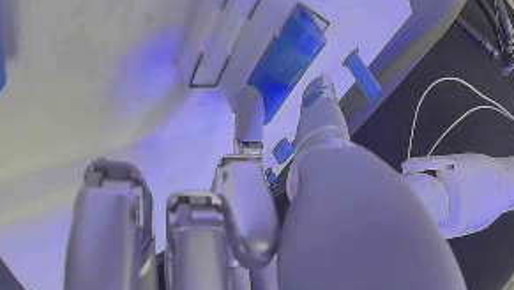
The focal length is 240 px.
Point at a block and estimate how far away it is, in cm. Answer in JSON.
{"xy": [288, 57], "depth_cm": 12.2}
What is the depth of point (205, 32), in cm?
9.5
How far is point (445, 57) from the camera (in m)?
0.580
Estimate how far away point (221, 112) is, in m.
0.169
